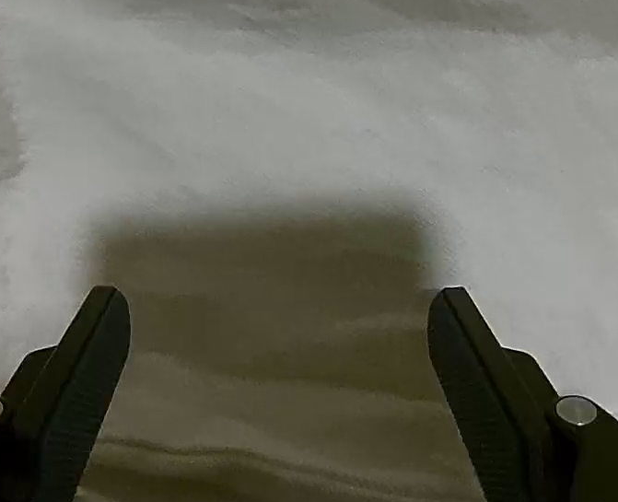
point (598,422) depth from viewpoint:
7.5 cm
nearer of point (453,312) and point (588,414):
point (588,414)
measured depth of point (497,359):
9.2 cm
